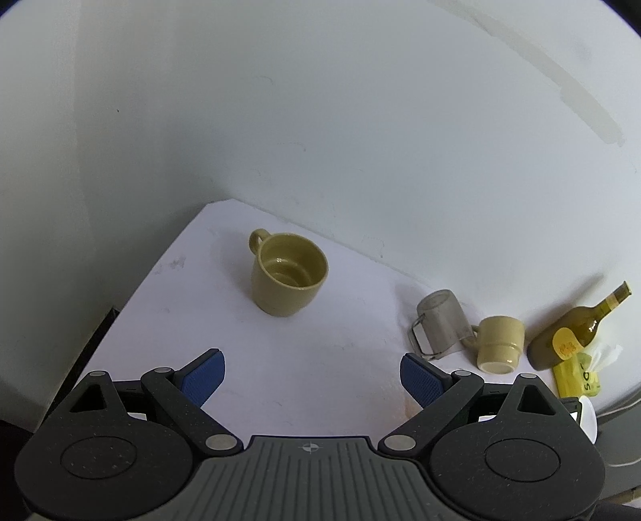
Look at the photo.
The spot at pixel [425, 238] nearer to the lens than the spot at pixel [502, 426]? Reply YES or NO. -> NO
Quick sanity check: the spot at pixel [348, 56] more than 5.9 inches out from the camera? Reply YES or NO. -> YES
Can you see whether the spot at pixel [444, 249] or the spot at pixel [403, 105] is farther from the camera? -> the spot at pixel [444, 249]
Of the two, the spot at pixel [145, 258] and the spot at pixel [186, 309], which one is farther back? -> the spot at pixel [145, 258]
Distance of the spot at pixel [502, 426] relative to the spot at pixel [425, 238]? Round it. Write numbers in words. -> seventeen inches
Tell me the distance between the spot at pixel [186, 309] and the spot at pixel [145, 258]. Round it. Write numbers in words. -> eighteen inches
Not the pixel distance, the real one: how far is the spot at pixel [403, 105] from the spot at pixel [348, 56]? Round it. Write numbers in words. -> four inches
